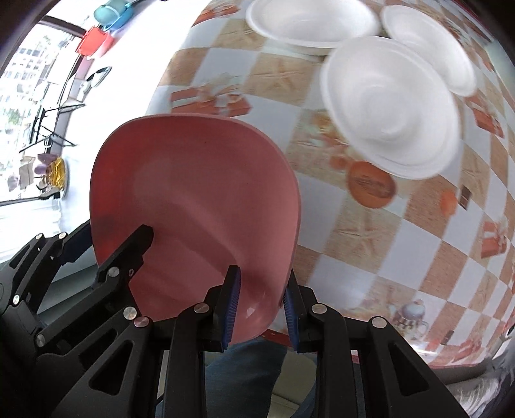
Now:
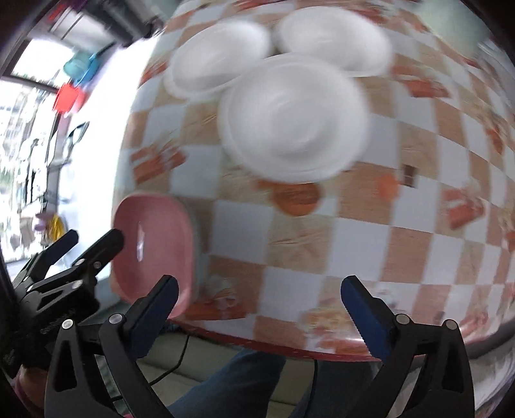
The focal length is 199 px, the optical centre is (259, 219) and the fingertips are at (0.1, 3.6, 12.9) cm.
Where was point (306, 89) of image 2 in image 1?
[400, 81]
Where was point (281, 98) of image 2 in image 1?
[377, 80]
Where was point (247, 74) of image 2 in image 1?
[354, 41]
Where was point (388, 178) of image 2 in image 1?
[450, 194]
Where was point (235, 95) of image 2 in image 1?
[338, 55]
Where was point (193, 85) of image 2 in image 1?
[276, 29]
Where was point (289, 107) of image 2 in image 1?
[380, 91]
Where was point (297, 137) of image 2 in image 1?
[383, 125]
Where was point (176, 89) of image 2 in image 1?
[254, 25]
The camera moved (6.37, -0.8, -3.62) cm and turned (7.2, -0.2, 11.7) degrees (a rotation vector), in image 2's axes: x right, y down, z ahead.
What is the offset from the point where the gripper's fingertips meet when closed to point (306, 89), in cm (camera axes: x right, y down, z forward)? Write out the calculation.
Same point in image 1: (400, 81)
Lens distortion: too large to triangulate
Depth by eye ≈ 17.6 cm
Right of the camera ≈ 5.0 cm
Down from the camera ≈ -13.9 cm
Offset = (right, down, depth) - fingertips = (5.0, -13.9, 17.6) - (0.1, 3.6, 12.9) = (4.9, -17.5, 4.7) cm
Between the fingers? no
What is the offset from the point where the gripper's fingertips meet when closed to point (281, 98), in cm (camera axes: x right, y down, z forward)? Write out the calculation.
Same point in image 1: (377, 80)
Lens distortion: too large to triangulate
Depth by eye ≈ 18.6 cm
Right of the camera ≈ 2.3 cm
Down from the camera ≈ -13.2 cm
Offset = (right, down, depth) - fingertips = (2.3, -13.2, 18.6) - (0.1, 3.6, 12.9) = (2.2, -16.8, 5.7) cm
Between the fingers? no
